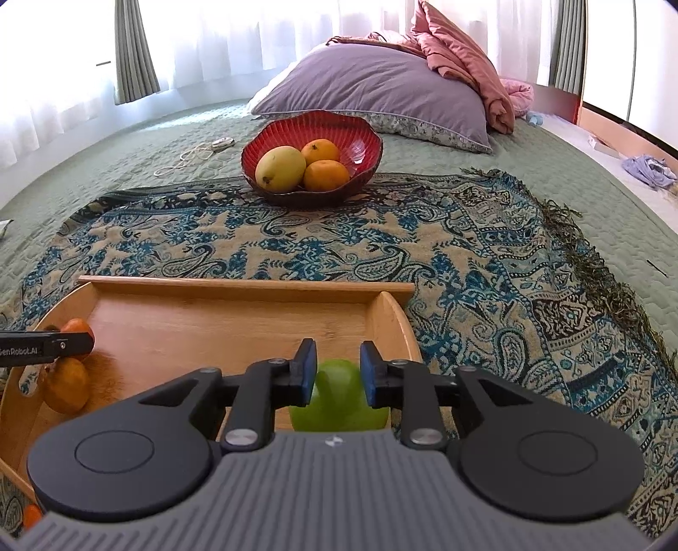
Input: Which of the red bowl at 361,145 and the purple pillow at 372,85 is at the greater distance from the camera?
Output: The purple pillow.
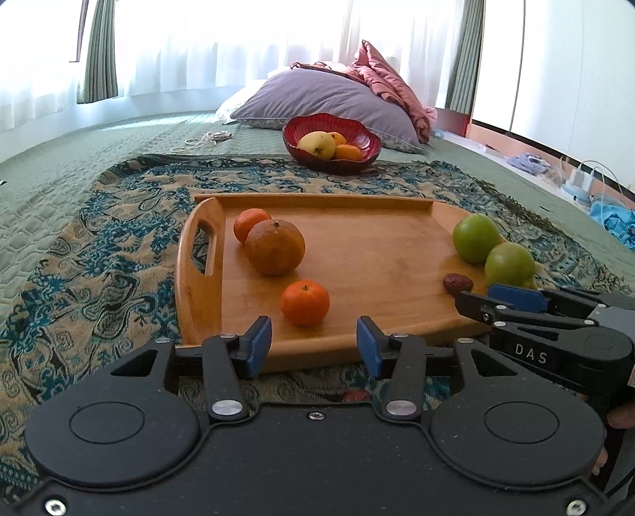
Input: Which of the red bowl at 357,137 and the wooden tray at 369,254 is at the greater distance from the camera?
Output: The red bowl.
